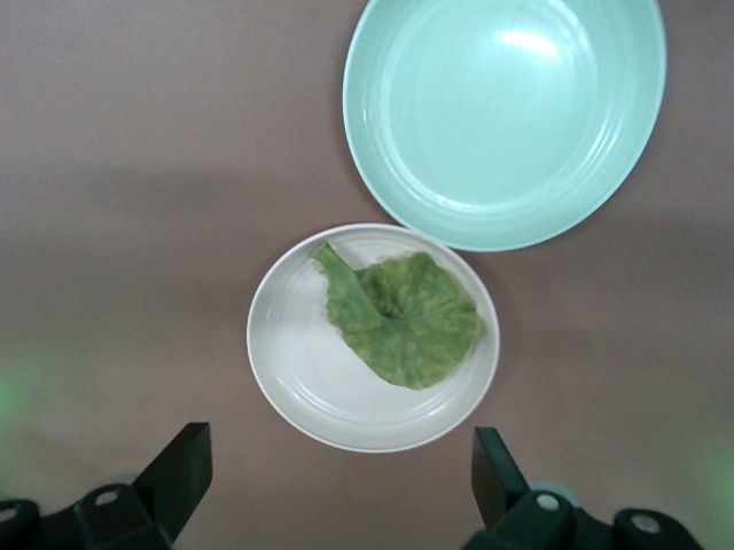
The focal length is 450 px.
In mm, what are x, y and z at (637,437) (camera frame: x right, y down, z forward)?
(238, 141, 393)

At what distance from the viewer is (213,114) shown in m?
0.317

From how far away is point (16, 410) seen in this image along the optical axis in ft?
1.421

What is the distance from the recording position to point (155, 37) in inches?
11.83

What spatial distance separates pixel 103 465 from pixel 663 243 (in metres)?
0.551

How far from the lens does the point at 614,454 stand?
1.317ft

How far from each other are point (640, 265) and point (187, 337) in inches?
14.75

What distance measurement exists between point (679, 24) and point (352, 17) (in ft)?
0.675

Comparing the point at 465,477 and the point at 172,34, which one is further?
the point at 465,477

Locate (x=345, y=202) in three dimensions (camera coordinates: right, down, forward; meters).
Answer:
(-0.019, -0.058, 0.334)

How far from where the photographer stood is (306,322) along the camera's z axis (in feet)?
1.203

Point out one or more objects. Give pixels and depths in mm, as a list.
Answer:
- beige plate (288, 378): 377 mm

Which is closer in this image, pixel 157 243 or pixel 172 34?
pixel 172 34

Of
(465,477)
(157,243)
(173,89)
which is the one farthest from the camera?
(465,477)

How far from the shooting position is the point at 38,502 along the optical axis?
1.562 feet

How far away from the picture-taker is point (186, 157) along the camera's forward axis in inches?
12.98

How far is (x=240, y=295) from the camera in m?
0.368

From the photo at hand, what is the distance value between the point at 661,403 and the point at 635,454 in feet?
0.185
